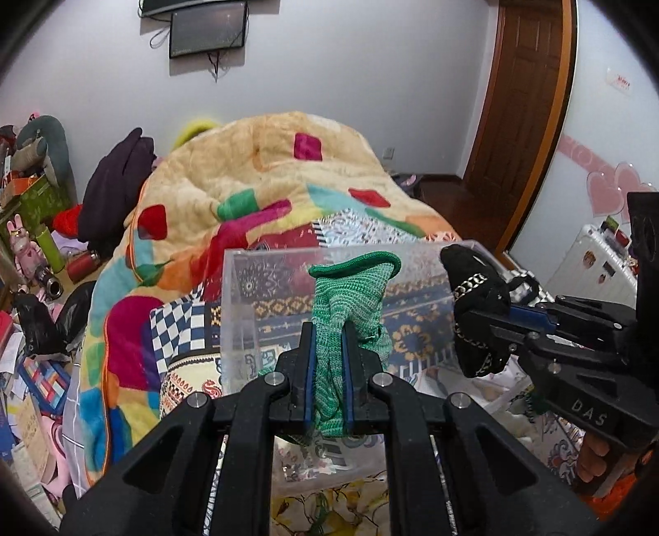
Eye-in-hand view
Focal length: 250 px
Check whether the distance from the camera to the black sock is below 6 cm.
no
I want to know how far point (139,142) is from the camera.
59.6 cm
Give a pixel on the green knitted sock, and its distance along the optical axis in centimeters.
(350,292), 12.9 cm
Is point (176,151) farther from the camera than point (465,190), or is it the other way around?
point (465,190)
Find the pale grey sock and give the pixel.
I don't see a pale grey sock.
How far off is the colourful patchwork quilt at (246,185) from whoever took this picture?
56.1 cm
